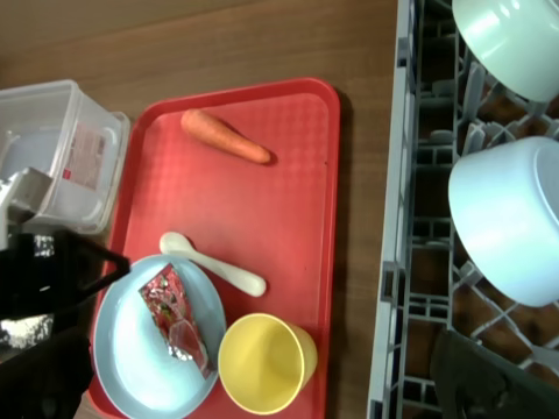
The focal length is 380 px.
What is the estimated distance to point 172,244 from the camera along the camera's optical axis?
458 millimetres

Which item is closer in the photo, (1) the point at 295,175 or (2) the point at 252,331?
(2) the point at 252,331

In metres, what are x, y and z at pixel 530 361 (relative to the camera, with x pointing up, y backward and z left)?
(-0.118, -0.302, -0.195)

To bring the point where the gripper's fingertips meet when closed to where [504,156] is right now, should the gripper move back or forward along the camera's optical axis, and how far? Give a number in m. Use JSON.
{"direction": "forward", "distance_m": 0.157}

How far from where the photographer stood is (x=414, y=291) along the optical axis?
35.3 centimetres

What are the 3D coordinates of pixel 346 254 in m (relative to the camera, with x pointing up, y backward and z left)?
(-0.046, -0.390, -0.067)

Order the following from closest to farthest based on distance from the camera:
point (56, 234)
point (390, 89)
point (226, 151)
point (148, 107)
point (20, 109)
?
1. point (56, 234)
2. point (390, 89)
3. point (226, 151)
4. point (148, 107)
5. point (20, 109)

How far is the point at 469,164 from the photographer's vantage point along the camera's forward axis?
270 millimetres

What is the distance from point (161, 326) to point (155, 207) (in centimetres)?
15.4

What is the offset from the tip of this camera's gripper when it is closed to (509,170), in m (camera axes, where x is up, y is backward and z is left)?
(0.059, -0.148, -0.149)

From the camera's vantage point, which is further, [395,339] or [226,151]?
[226,151]

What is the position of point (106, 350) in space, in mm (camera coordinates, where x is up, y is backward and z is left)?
(-172, -447, 211)

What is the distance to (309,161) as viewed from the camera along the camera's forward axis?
0.430 m

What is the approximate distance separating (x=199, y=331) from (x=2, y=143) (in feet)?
1.775

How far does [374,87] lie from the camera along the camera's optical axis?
0.428 metres

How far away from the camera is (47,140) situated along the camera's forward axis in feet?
2.013

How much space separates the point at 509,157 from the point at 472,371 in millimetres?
212

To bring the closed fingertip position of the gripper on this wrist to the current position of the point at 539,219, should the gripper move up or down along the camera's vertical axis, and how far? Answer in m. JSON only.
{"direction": "up", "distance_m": 0.029}

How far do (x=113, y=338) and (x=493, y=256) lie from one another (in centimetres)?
42.0

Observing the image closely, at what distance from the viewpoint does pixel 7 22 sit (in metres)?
0.642

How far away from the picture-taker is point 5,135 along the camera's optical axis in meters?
0.653

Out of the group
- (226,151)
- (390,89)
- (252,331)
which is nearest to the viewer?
(252,331)

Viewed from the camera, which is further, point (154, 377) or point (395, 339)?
point (154, 377)

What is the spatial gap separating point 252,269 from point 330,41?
0.959 feet

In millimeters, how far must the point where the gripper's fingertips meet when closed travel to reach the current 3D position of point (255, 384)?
279

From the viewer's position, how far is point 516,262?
0.237m

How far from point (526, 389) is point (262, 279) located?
349 mm
